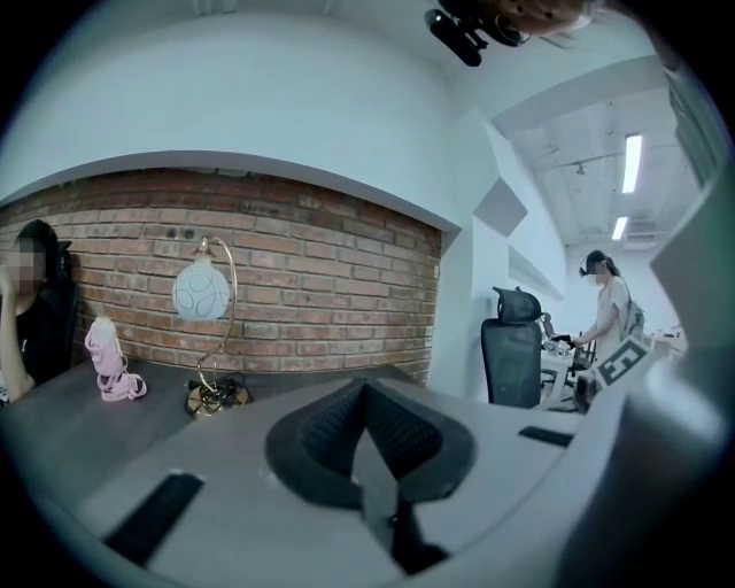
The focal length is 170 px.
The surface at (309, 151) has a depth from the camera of 42.6 centimetres.
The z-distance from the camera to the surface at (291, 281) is 55.7 centimetres.
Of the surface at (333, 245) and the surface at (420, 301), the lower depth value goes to the surface at (333, 245).
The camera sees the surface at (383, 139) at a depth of 53.6 centimetres.
